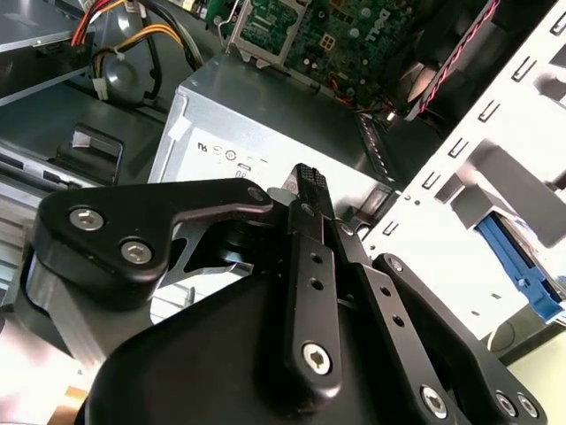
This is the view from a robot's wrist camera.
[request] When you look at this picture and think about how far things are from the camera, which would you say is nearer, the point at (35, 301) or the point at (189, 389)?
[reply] the point at (189, 389)
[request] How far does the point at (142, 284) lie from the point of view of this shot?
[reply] about 6.9 cm
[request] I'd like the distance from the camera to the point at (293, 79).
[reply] about 31.3 cm
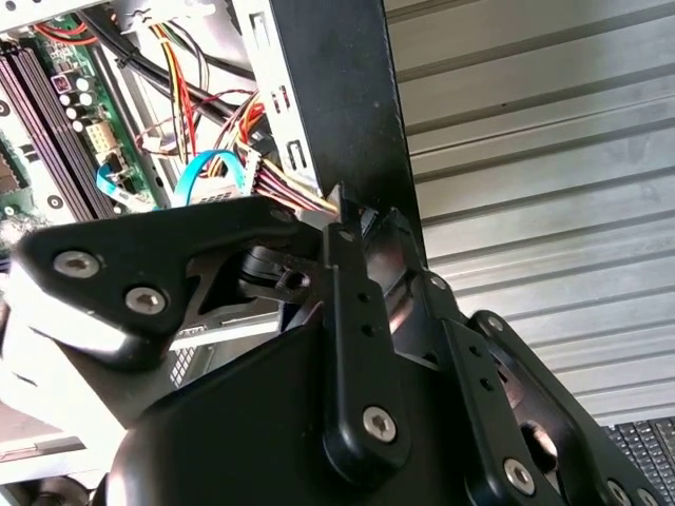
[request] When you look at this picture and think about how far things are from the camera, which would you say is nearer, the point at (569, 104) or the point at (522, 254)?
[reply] the point at (569, 104)
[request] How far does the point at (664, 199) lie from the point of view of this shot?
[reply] about 34.7 cm
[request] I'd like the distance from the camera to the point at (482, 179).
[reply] about 34.1 cm
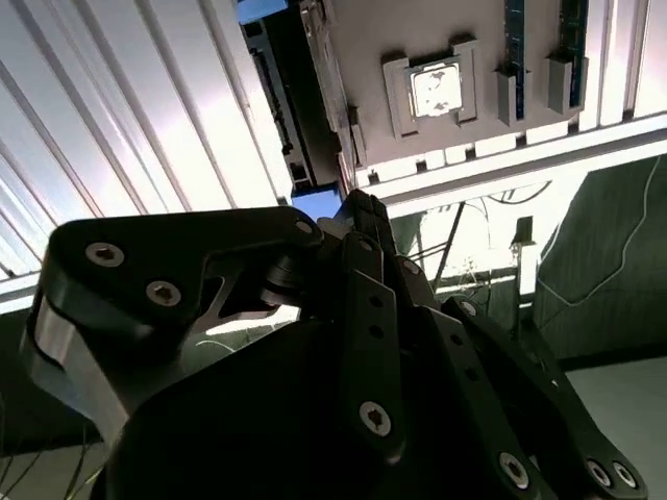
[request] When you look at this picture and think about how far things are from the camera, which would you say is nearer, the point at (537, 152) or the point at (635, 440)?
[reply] the point at (537, 152)
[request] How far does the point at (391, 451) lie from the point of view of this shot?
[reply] about 6.1 cm
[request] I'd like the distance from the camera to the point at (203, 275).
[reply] about 8.2 cm
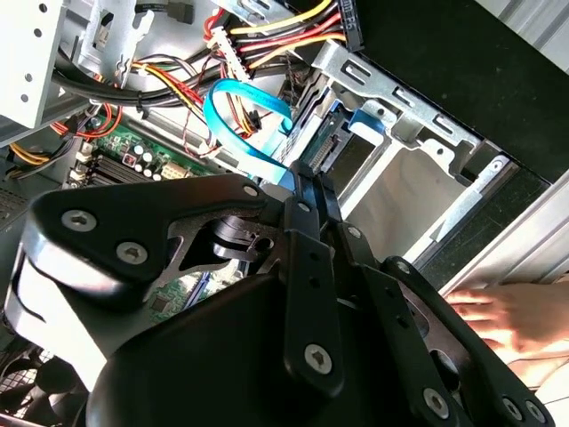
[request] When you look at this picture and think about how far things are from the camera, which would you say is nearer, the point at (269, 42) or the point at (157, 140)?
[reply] the point at (269, 42)
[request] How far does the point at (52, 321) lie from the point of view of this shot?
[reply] about 7.3 cm
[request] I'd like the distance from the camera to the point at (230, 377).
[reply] about 6.2 cm
